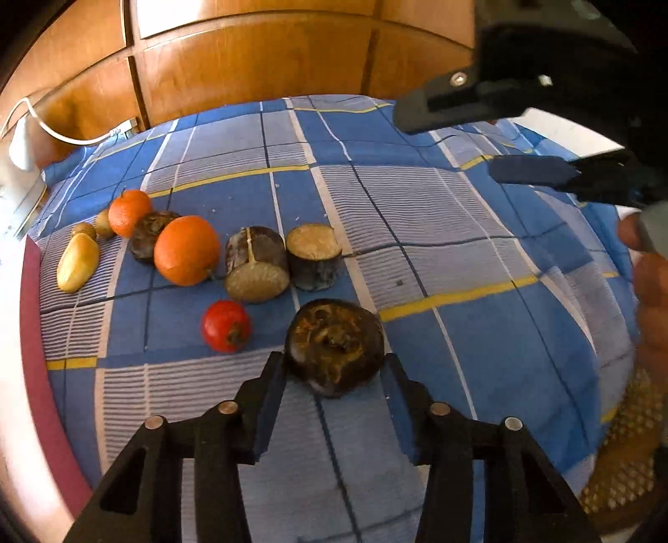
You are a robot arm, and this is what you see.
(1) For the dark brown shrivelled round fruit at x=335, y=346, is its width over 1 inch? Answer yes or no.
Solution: Yes.
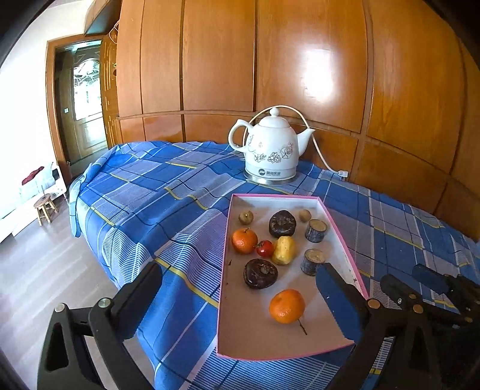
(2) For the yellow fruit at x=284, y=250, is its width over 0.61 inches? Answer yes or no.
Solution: Yes.
